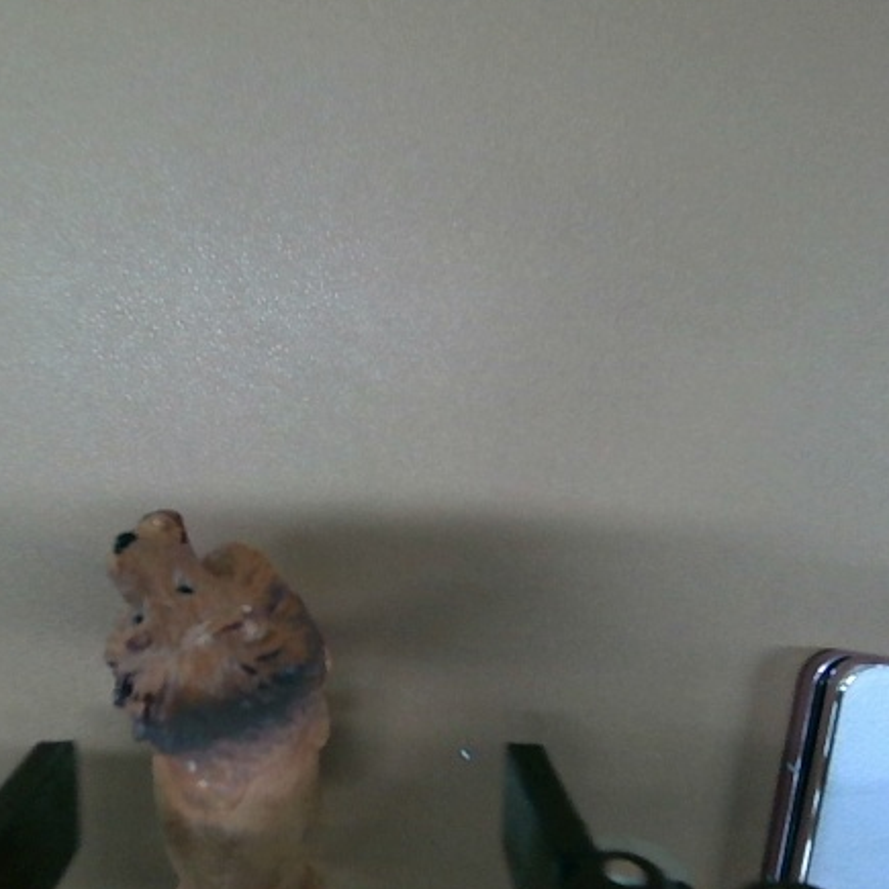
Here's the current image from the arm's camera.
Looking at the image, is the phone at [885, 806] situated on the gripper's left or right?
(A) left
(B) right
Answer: B
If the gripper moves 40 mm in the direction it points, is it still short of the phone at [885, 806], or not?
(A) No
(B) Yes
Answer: A
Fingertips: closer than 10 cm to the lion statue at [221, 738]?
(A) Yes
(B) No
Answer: A
